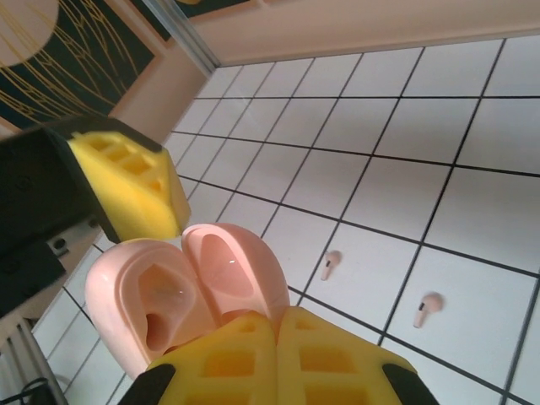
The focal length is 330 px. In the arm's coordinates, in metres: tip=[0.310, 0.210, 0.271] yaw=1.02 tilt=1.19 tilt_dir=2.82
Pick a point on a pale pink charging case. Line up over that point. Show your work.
Pale pink charging case: at (156, 295)
Spot straight below the gripper: (277, 329)
Offset right in the image ≈ -0.023 m
Offset up in the image ≈ 0.005 m
Image right, in the arm's axes = (cos(yaw), sin(yaw)) = (cos(1.02), sin(1.02)) = (0.523, 0.852)
Image up, in the arm's axes = (-sin(yaw), cos(yaw)) = (-0.852, 0.523)
Move = offset right × image right + offset up × image up = -0.023 × (0.523, 0.852) + 0.005 × (-0.852, 0.523) = (-0.016, -0.017) m
New position = tip + move = (0.310, 0.210) + (-0.016, -0.017) = (0.294, 0.193) m
Length of the move = √((-0.016)² + (-0.017)²) = 0.023 m
Lined up already (within 0.02 m)? 0.023 ≥ 0.02, so no
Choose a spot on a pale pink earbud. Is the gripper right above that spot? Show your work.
Pale pink earbud: at (432, 303)
Spot straight below the gripper: (277, 329)
Offset right in the image ≈ 0.026 m
Offset up in the image ≈ 0.090 m
Image right, in the arm's axes = (cos(yaw), sin(yaw)) = (cos(1.02), sin(1.02)) = (0.523, 0.852)
Image up, in the arm's axes = (-sin(yaw), cos(yaw)) = (-0.852, 0.523)
Move = offset right × image right + offset up × image up = 0.026 × (0.523, 0.852) + 0.090 × (-0.852, 0.523) = (-0.063, 0.069) m
New position = tip + move = (0.310, 0.210) + (-0.063, 0.069) = (0.247, 0.279) m
Length of the move = √((-0.063)² + 0.069²) = 0.093 m
Lined up (within 0.02 m)? 0.093 ≥ 0.02, so no
